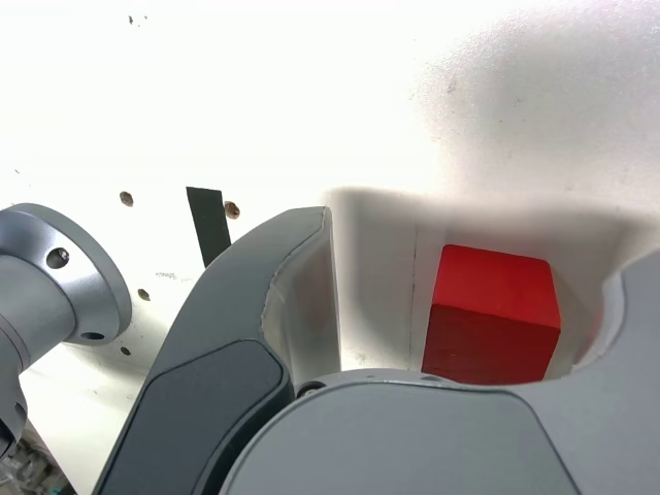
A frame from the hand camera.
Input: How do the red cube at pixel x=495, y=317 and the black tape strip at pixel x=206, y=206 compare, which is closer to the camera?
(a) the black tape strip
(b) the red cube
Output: b
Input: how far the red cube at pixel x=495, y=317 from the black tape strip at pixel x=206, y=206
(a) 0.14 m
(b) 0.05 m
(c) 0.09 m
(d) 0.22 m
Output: a
